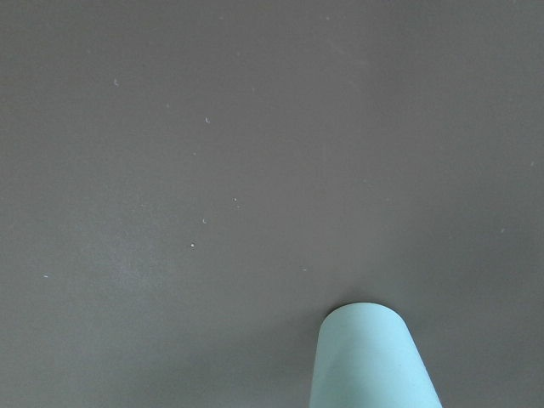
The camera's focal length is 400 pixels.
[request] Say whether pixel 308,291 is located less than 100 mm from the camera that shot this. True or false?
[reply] false
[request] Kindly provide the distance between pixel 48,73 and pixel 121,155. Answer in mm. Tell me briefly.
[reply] As the crow flies, pixel 48,73 to pixel 121,155 is 52 mm.
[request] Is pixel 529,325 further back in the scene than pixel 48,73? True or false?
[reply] true
